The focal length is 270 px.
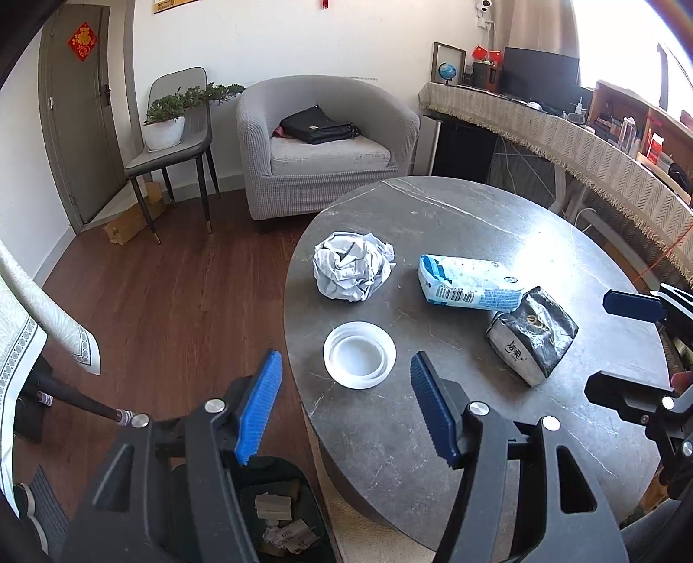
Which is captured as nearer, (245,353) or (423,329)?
(423,329)

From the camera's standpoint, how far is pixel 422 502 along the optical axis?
0.307ft

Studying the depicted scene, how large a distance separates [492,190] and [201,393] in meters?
0.82

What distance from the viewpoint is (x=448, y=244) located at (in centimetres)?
24.2

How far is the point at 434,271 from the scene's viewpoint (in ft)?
0.59

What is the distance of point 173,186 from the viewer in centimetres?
131.2

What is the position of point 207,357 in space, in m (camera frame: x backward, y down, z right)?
(-0.698, 0.210, -0.406)

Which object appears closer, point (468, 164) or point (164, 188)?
point (164, 188)

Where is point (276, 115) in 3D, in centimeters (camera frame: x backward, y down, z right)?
(-108.3, -84.1, -33.3)

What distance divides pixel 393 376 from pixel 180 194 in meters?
1.73

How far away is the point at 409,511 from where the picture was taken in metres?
0.09

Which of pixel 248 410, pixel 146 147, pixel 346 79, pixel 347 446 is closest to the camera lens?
pixel 248 410

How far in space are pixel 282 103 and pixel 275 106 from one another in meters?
0.05

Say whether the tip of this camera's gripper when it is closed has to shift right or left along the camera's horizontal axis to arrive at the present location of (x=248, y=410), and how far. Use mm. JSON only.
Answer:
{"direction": "left", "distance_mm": 30}

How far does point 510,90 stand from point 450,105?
545 millimetres

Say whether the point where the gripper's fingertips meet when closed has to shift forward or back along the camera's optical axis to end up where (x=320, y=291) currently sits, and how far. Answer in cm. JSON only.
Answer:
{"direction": "forward", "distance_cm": 4.7}

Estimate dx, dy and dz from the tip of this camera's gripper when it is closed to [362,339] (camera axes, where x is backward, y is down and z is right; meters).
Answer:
(-0.025, -0.003, 0.011)

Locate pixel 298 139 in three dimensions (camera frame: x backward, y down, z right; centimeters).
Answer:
(-104.8, -65.8, -20.4)

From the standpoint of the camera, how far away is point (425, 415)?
0.291ft

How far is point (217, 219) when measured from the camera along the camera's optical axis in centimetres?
123.3

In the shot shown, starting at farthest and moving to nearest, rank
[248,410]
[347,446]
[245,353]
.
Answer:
[245,353] → [347,446] → [248,410]

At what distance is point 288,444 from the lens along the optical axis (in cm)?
54.6

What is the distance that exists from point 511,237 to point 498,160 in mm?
1587

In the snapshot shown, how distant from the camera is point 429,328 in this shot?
0.17 m

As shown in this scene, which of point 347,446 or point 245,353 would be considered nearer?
point 347,446

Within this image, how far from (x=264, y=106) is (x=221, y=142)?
491 mm

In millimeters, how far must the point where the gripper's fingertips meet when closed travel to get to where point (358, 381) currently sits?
21
